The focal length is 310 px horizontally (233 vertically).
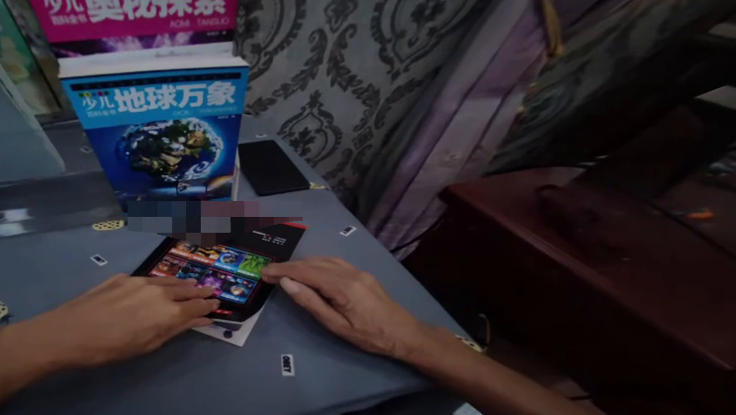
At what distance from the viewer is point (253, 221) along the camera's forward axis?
0.37m

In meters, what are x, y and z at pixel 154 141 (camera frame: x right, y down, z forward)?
(-0.193, -0.095, 0.276)

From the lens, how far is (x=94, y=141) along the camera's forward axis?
23.7 centimetres

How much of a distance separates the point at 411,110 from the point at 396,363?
81.5cm

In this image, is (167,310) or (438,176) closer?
(167,310)

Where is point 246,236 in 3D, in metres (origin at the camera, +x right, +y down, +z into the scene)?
(-0.126, 0.038, 0.349)

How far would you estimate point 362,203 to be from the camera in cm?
112.1

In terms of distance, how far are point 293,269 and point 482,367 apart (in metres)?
0.16

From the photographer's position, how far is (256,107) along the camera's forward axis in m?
0.69

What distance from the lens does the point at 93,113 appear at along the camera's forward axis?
0.22 m

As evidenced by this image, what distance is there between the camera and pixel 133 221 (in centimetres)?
32.2

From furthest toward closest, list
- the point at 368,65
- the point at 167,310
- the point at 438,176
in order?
the point at 438,176 → the point at 368,65 → the point at 167,310

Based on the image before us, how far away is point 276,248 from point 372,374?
182 mm

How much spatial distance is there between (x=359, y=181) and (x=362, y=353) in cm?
85.1

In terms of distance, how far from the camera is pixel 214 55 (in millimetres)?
278

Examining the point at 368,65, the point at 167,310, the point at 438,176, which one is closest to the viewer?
the point at 167,310

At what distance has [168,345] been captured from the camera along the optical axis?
0.699 ft

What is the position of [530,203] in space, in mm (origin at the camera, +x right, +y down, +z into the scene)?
(177, 3, 534)

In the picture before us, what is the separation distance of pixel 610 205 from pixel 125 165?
0.59 meters

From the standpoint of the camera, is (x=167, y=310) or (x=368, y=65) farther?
(x=368, y=65)

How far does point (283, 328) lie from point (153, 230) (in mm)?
214

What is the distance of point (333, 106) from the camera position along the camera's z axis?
82.2cm
